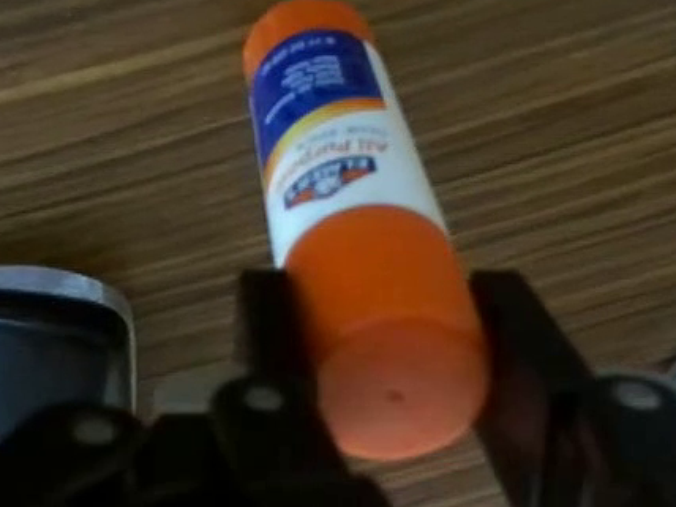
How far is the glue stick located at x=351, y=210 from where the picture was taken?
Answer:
Maybe 17 centimetres.
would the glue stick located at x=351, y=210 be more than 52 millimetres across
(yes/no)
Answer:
No.
